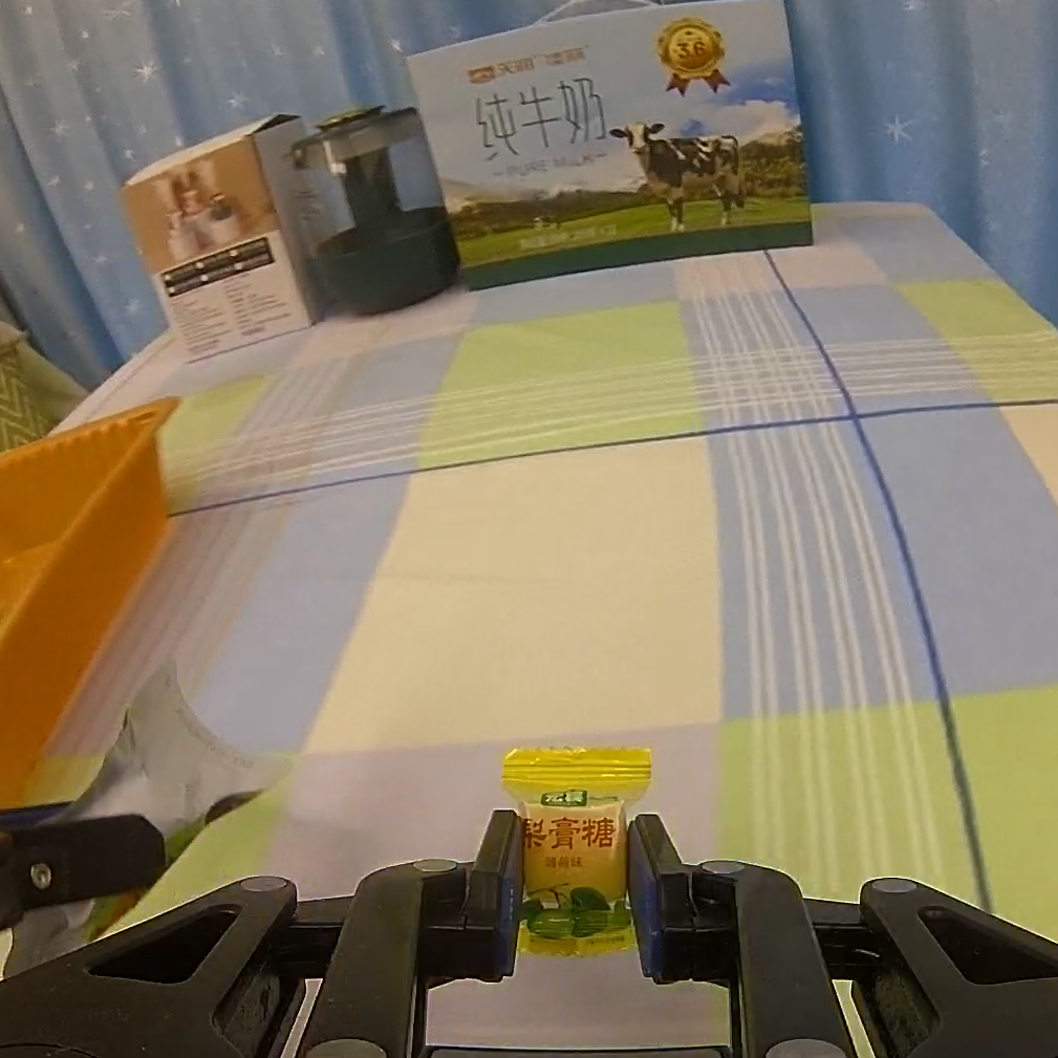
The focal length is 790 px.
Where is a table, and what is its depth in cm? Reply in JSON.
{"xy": [786, 570], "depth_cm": 28.5}
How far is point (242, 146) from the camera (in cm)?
48.4
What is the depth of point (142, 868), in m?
0.162
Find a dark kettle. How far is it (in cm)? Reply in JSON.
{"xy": [378, 224], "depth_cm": 54.8}
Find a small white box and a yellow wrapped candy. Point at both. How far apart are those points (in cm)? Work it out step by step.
Small white box: at (221, 244), depth: about 54.0 cm
Yellow wrapped candy: at (574, 846), depth: about 13.9 cm
Difference in the image plane: about 47.0 cm
Depth difference = 54.0 - 13.9 = 40.1 cm
Total distance = sqrt(difference in the image plane^2 + depth difference^2) = sqrt(47.0^2 + 40.1^2) = 61.8 cm
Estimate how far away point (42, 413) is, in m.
1.080
